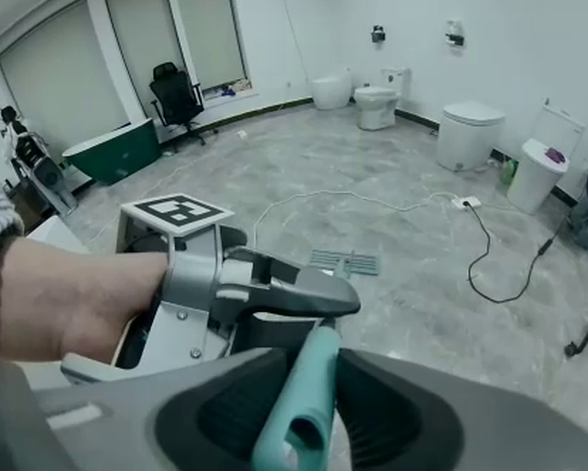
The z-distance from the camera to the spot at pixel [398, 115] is 2.52 m.
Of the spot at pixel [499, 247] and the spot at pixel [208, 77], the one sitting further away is the spot at pixel [208, 77].
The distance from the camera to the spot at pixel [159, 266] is 0.11 m.
